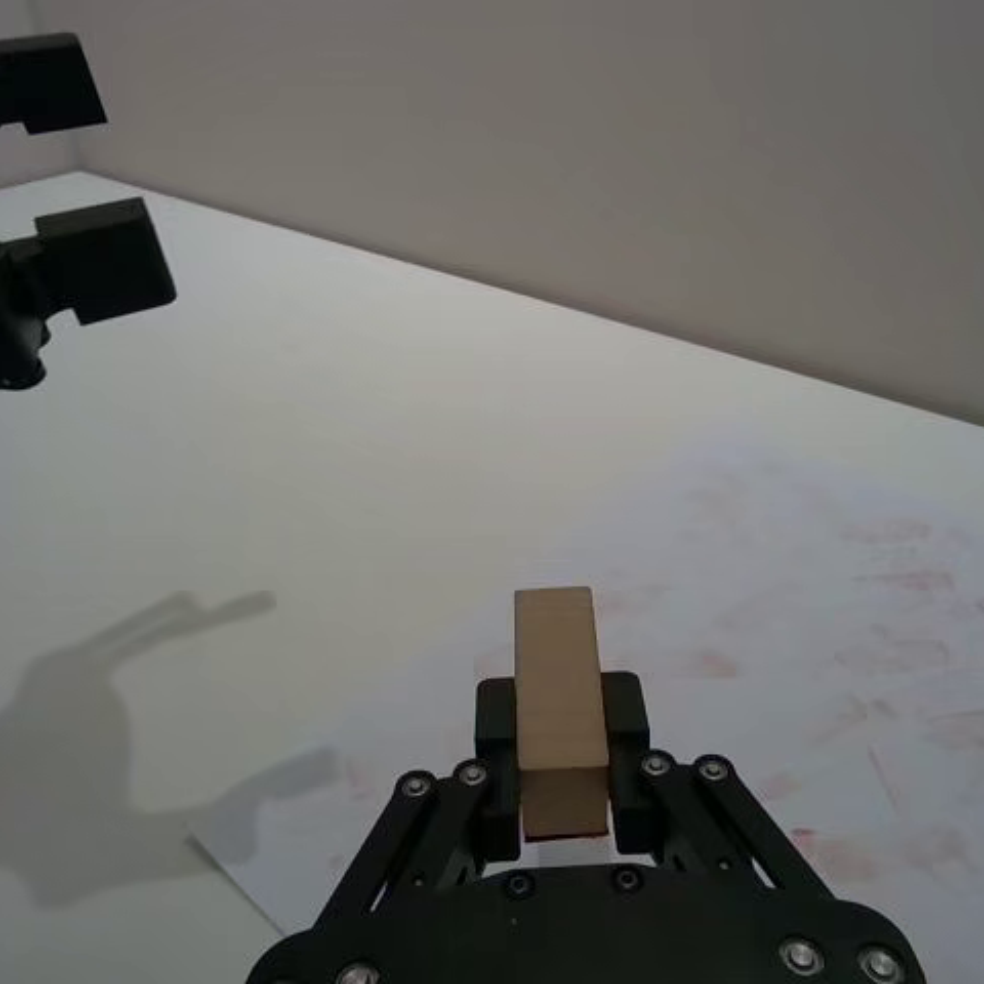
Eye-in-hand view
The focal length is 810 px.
Question: Determine whether the stamp is narrower than 40 mm.
Answer: Yes.

Question: Depth to the stamp, please.
Answer: The stamp sits 168 mm from the camera.

